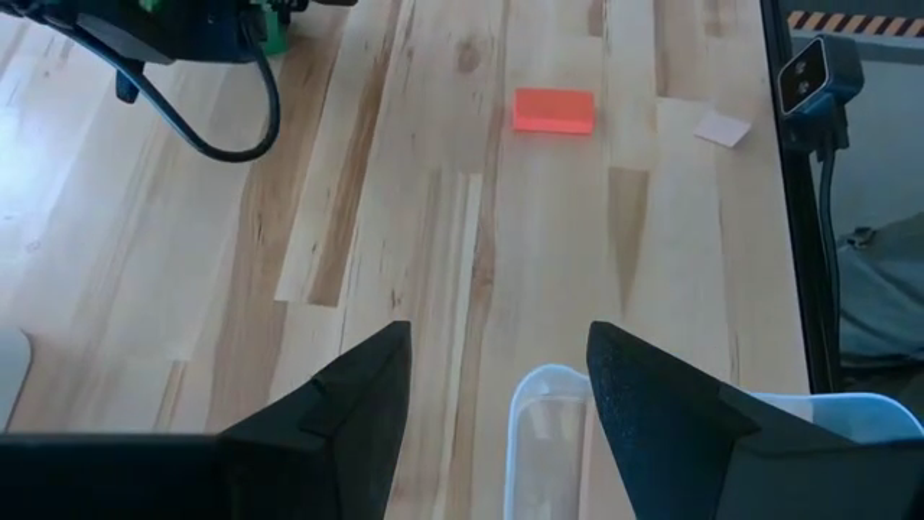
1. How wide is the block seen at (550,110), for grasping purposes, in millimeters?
around 33 mm
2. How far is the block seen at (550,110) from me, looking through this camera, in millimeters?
around 356 mm
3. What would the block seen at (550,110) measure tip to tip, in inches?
around 2.4 in
